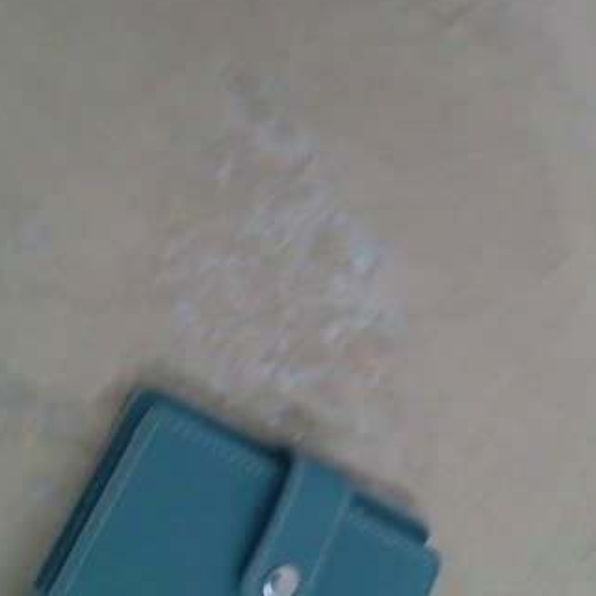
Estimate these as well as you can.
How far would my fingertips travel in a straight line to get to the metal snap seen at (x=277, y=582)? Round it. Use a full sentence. Distance from the claw tips to the metal snap seen at (x=277, y=582) is estimated at 0.10 m.
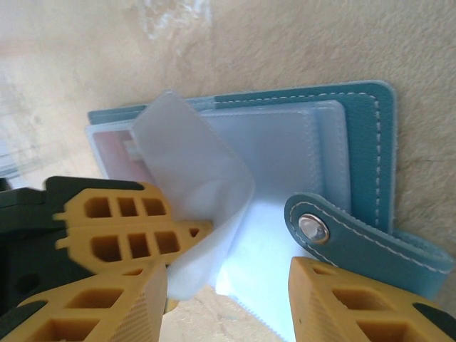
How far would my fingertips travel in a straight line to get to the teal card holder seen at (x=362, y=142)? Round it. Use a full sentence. Distance from the claw tips to the teal card holder seen at (x=362, y=142) is estimated at 0.06 m.
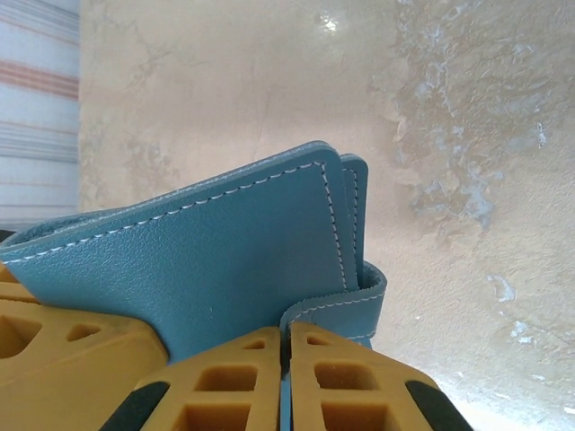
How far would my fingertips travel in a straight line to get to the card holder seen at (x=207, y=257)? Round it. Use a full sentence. Distance from the claw tips to the card holder seen at (x=207, y=257) is estimated at 0.04 m.
